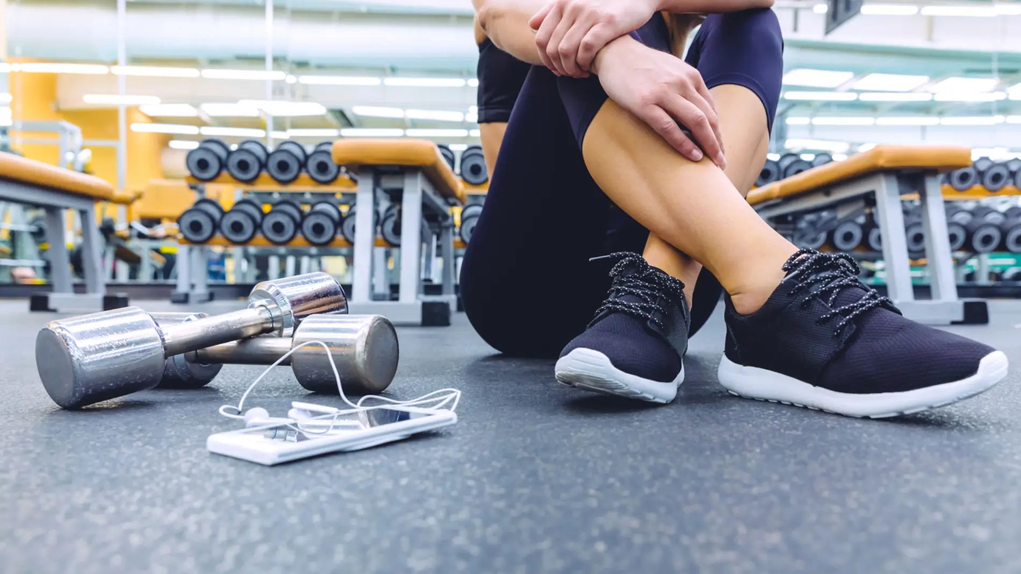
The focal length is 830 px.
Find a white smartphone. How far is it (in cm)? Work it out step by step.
Pixel: (330, 443)
Edges: (209, 451), (457, 416)
Size in pixels = √((457 - 209)² + (451 - 416)²) = 250 px
True size ≈ 12.3 cm
Depth = focal length × true size / size in pixels = 830 × 12.3 / 250 = 40.8 cm
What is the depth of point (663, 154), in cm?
50.8
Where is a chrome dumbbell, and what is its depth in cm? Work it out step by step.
Pixel: (146, 343)
Edges: (39, 374), (342, 289)
Size in pixels = √((342 - 39)² + (374 - 289)²) = 315 px
True size ≈ 19.2 cm
Depth = focal length × true size / size in pixels = 830 × 19.2 / 315 = 50.6 cm
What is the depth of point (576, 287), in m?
0.723
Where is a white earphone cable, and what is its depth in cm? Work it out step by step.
Pixel: (354, 408)
Edges: (222, 406), (459, 400)
Size in pixels = √((459 - 222)² + (406 - 400)²) = 237 px
True size ≈ 15.0 cm
Depth = focal length × true size / size in pixels = 830 × 15.0 / 237 = 52.5 cm
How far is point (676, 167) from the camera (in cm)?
50.6
